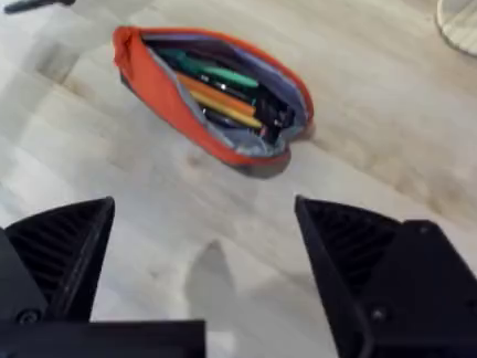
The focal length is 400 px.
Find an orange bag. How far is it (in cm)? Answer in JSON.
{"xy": [236, 147], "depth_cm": 39.1}
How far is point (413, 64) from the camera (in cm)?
44.0
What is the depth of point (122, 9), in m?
0.511
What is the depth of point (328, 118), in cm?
44.1
